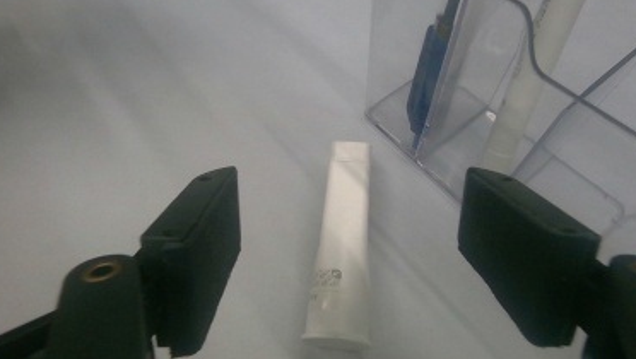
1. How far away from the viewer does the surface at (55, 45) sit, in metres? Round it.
0.25 metres
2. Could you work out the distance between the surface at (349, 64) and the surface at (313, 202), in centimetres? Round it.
10 centimetres
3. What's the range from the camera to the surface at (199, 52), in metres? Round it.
0.24 metres
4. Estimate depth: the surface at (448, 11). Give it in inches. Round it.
5 inches
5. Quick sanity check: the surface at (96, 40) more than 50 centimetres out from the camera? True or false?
false
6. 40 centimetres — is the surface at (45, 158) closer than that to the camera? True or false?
true
